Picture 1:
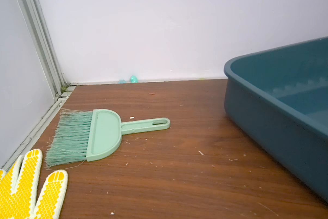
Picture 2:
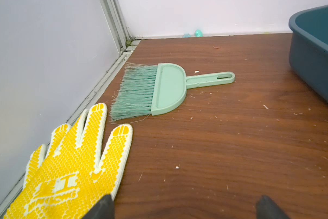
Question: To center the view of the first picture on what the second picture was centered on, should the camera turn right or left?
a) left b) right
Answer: a

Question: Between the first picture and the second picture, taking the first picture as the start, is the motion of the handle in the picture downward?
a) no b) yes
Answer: a

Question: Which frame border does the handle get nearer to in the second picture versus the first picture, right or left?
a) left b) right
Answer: b

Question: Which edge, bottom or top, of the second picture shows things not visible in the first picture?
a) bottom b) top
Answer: a

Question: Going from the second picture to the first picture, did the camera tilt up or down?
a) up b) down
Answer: a

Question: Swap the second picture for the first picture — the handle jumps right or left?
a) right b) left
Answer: b

